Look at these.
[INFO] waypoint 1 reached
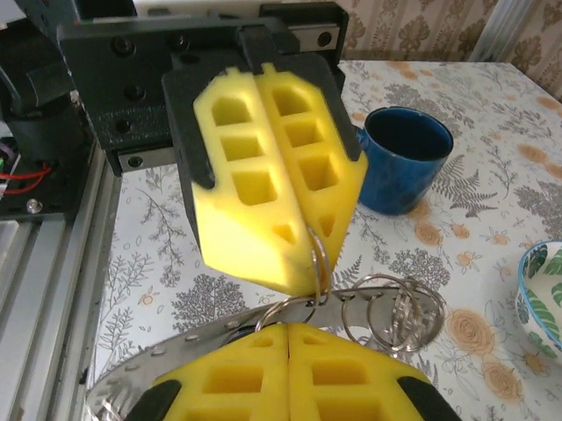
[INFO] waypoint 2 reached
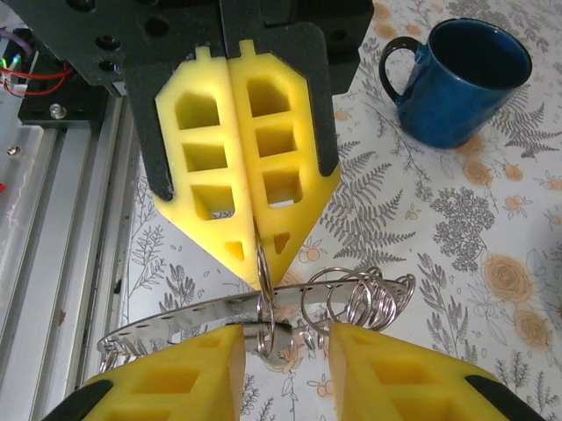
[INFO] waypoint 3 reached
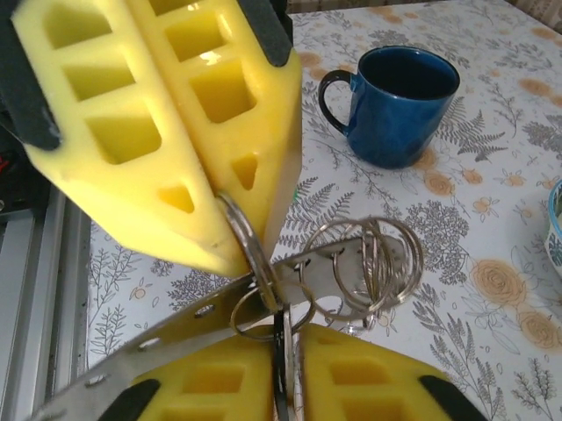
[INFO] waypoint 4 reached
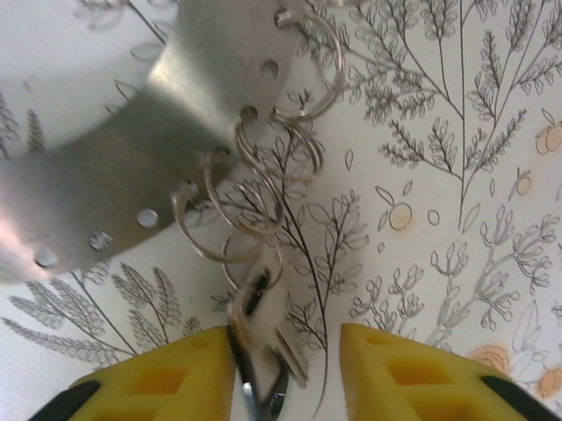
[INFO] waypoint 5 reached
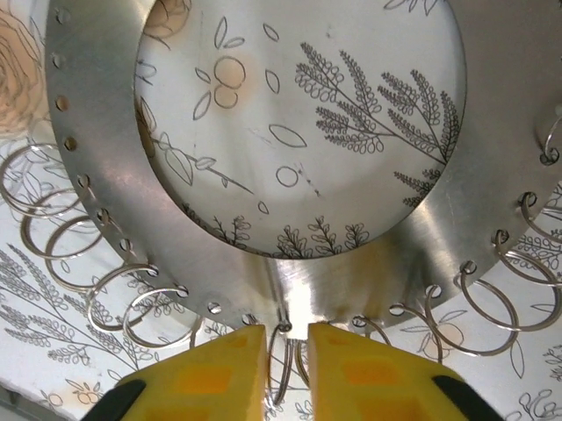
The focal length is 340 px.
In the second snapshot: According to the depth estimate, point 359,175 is 12.6 in from the camera.
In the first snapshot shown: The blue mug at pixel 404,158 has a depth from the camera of 12.2 in.
